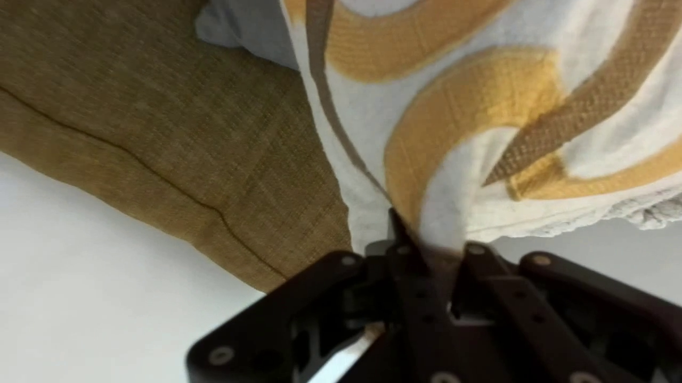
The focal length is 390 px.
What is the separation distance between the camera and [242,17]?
373mm

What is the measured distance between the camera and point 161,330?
0.533m

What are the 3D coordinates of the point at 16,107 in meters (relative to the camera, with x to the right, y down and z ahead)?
(-0.281, -0.074, 0.336)

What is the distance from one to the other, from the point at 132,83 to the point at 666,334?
39.5cm

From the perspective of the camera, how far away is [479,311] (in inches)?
4.14

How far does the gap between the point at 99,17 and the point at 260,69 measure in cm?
14.2

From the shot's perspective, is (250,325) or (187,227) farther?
(187,227)

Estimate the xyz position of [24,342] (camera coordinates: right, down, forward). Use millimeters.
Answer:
(-360, 169, 442)

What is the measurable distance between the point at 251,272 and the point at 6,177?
0.286 meters

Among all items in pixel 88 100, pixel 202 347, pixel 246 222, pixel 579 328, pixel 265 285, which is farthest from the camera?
pixel 265 285

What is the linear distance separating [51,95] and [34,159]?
83 mm

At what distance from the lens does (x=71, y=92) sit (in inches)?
13.39

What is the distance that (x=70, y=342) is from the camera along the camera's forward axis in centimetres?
46.7

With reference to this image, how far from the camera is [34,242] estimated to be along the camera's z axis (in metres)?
0.443

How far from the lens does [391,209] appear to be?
0.533 ft

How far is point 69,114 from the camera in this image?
0.349 meters

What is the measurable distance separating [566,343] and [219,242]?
424 mm

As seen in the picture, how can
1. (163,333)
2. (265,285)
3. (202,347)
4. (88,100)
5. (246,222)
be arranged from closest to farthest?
(202,347), (88,100), (246,222), (265,285), (163,333)

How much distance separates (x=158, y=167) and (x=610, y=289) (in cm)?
38.8

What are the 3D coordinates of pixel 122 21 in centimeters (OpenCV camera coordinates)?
(-18.9, -14.7, 33.4)

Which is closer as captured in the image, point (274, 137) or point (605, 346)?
point (605, 346)

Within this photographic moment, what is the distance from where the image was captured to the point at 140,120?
0.366 metres

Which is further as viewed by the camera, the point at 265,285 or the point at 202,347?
the point at 265,285
